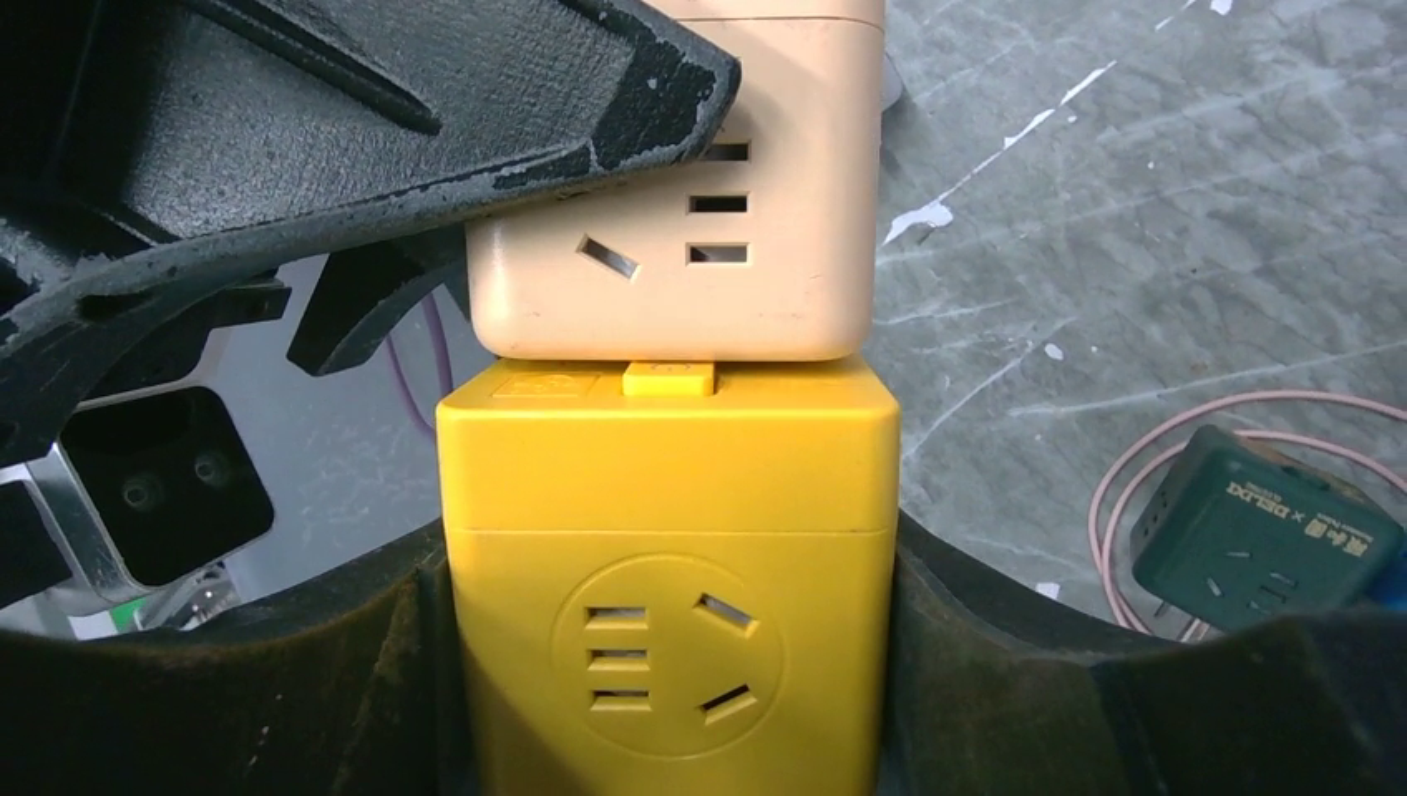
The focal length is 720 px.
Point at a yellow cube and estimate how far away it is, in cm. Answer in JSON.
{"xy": [671, 490], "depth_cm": 8.8}
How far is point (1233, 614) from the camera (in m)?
0.241
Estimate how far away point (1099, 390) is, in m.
0.303
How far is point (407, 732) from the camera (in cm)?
8.1
